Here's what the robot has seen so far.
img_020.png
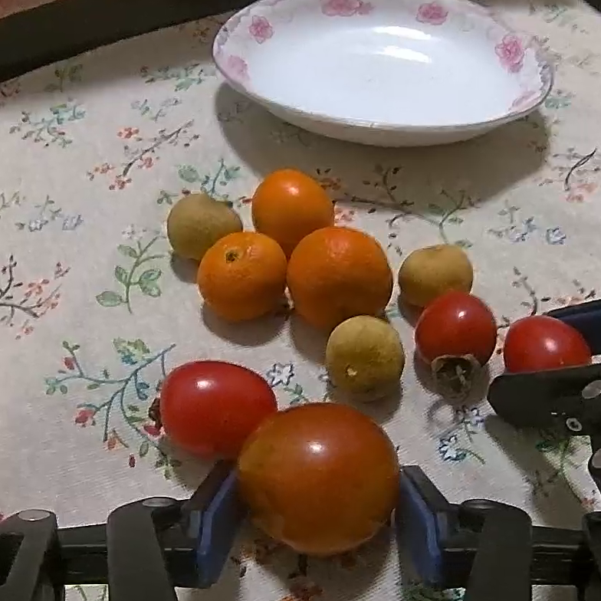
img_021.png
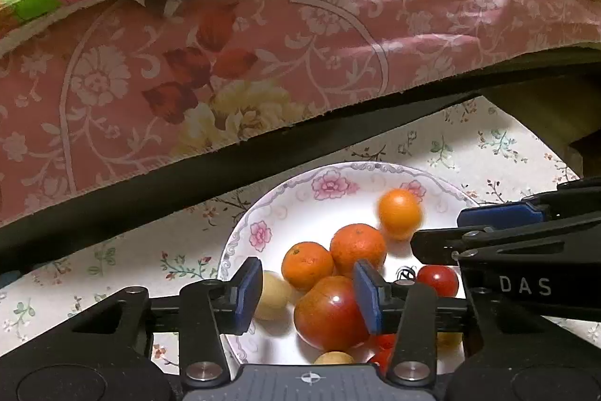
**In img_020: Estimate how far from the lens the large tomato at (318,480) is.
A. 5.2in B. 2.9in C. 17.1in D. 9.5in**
A. 5.2in

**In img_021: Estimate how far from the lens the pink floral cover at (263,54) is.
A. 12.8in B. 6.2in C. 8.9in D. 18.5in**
C. 8.9in

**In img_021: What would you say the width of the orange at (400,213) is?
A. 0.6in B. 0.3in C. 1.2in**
C. 1.2in

